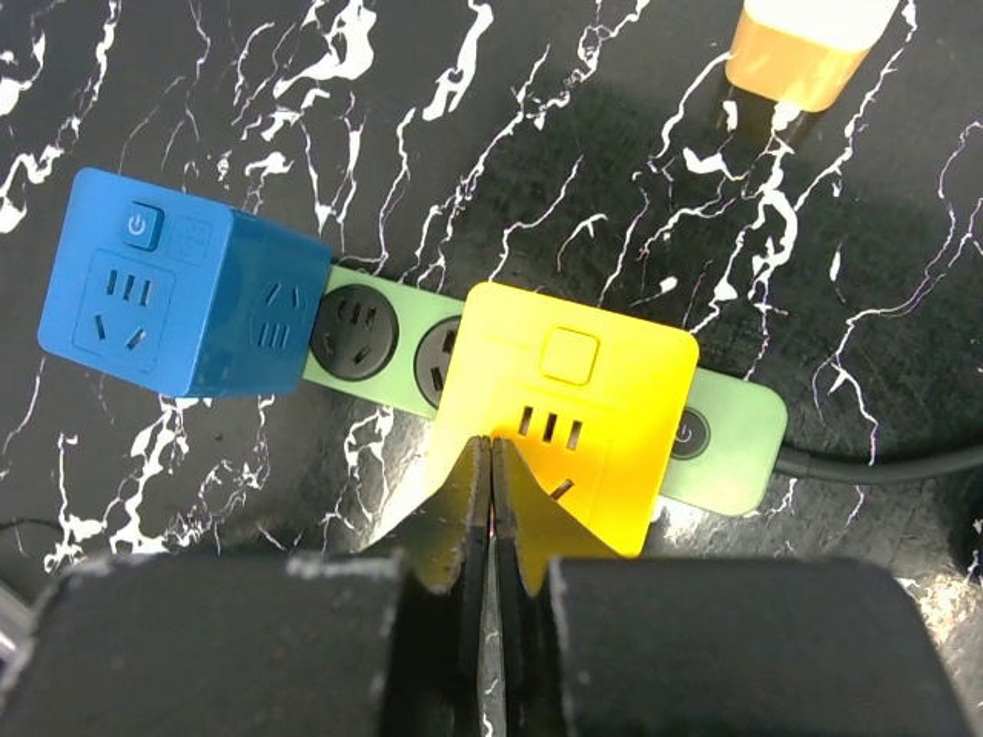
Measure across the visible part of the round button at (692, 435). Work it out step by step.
True span ≈ 1.6 cm
Endpoints: (686, 459), (699, 413)
Span in the image = √((699 - 686)² + (459 - 413)²) = 48 px
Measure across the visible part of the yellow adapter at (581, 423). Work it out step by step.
True span ≈ 5.7 cm
Endpoints: (444, 387), (670, 447)
Span in the image = √((670 - 444)² + (447 - 387)²) = 234 px
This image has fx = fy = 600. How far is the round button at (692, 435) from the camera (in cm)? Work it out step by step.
Depth = focal length × true span / span in the image = 600 × 1.6 / 48 = 20.0 cm
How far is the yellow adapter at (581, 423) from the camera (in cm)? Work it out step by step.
Depth = focal length × true span / span in the image = 600 × 5.7 / 234 = 14.6 cm
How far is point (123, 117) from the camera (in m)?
0.288
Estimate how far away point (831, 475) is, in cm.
21.6
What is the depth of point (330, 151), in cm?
26.3
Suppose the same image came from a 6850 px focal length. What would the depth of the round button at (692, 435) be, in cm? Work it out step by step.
Depth = focal length × true span / span in the image = 6850 × 1.6 / 48 = 228.3 cm
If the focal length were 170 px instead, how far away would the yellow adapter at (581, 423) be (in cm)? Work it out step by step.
Depth = focal length × true span / span in the image = 170 × 5.7 / 234 = 4.1 cm
